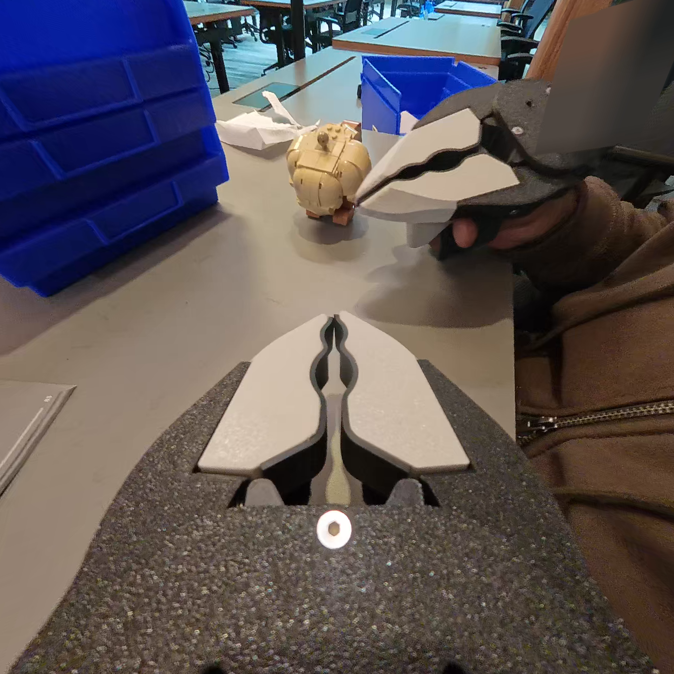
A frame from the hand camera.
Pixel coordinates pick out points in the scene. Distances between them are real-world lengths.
Prompt: From the spot at 92,549, how far is the spot at 376,267?
Response: 250 millimeters

Prompt: From this vantage point, how far off is the spot at 343,117?
Response: 733 millimeters

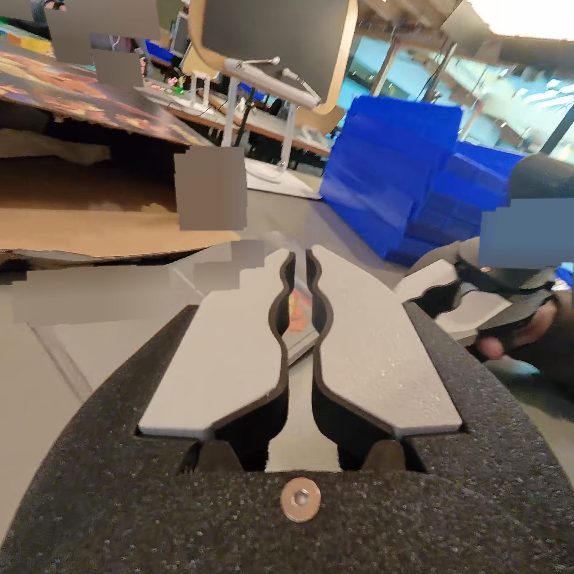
Prompt: From the spot at 416,269, how far is the spot at 309,78?
Response: 524 millimeters

Prompt: From this vantage point, how far off is the spot at 38,39?
Response: 1364 millimeters

